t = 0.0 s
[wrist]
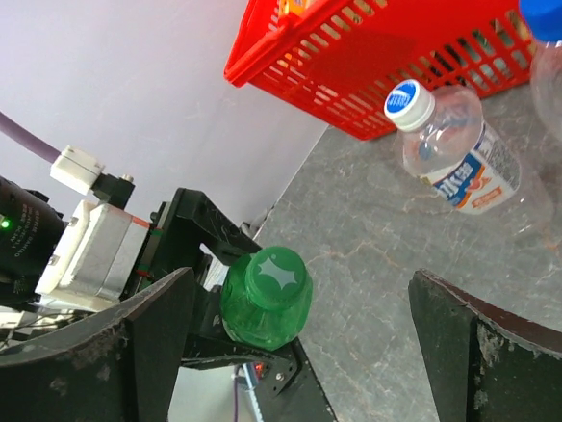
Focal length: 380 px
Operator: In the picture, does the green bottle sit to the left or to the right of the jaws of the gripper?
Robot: left
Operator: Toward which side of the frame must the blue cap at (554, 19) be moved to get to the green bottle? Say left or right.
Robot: left
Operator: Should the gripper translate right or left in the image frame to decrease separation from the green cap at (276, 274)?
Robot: left
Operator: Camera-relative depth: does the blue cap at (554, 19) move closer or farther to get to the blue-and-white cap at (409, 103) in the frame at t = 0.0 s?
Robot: farther
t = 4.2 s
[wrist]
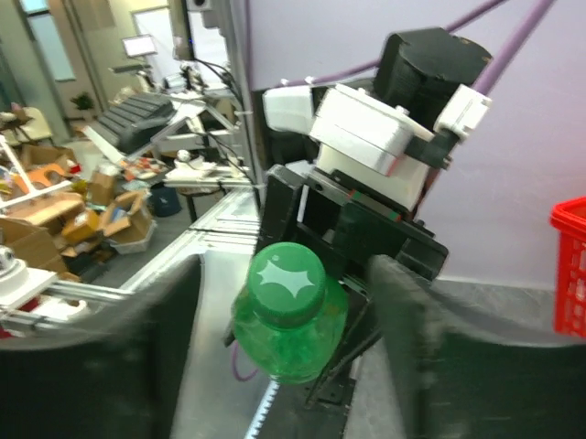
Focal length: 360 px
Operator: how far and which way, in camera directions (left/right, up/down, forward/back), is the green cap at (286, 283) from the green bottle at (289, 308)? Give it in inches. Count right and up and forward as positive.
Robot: [-0.1, 0.3, 0.2]
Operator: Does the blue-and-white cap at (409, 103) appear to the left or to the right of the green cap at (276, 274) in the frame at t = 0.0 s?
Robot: right
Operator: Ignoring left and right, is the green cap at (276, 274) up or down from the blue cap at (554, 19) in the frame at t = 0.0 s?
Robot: down
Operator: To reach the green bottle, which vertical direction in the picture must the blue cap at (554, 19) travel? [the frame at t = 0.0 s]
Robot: down
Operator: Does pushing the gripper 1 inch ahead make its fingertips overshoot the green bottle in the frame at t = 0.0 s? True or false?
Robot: true
